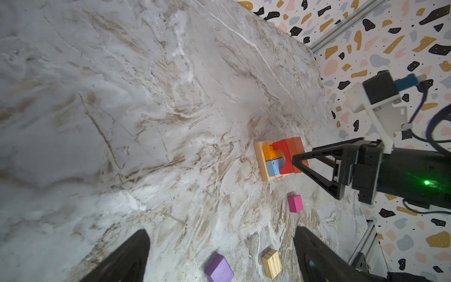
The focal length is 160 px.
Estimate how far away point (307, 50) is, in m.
0.668
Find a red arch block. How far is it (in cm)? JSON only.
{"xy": [283, 156], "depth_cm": 30.2}
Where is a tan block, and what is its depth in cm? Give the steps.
Position in the image: (271, 263)
Opposite edges: (262, 265), (280, 260)
Apparent span = √((280 - 262)² + (265 - 260)²) = 19 px
True span ≈ 3.4 cm
Distance = focal length × true span / apparent span = 160 × 3.4 / 19 = 28.6 cm
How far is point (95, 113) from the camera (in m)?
0.186
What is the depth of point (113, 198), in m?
0.178
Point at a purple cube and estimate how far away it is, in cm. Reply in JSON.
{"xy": [219, 268], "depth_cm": 21.4}
